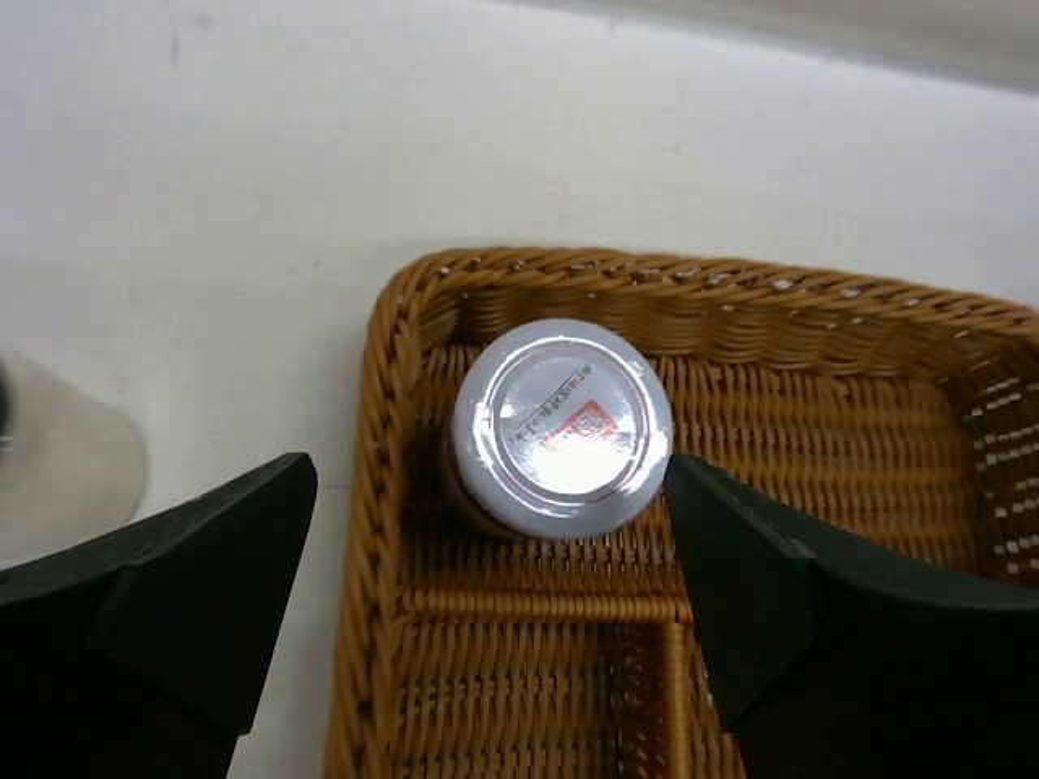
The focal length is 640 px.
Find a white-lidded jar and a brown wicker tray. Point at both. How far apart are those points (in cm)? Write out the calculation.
White-lidded jar: at (560, 421), depth ≈ 17.4 cm
Brown wicker tray: at (874, 401), depth ≈ 29.9 cm
Gap across the image ≈ 16.0 cm
Depth gap = 29.9 - 17.4 = 12.5 cm
Straight-line distance = √(gap across the image² + depth gap²) = √(16.0² + 12.5²) = 20.3 cm
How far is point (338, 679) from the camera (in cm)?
18.6
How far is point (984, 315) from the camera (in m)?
0.260
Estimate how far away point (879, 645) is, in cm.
6.2
